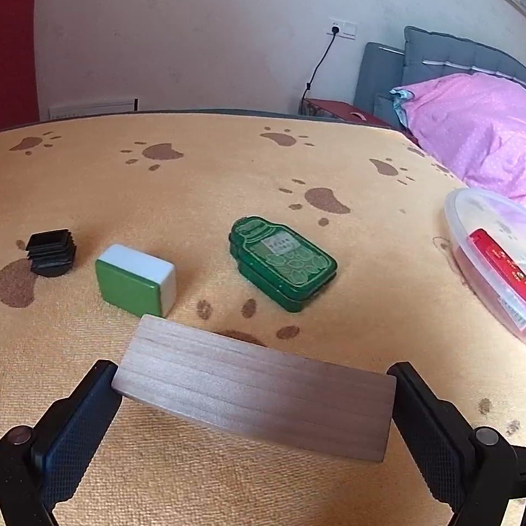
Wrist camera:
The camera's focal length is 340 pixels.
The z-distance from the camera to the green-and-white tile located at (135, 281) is 16 cm.
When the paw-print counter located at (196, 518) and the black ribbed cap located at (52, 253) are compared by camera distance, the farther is the black ribbed cap.
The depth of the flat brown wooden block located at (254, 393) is 10 cm.
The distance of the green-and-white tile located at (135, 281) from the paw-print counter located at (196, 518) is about 11 cm.
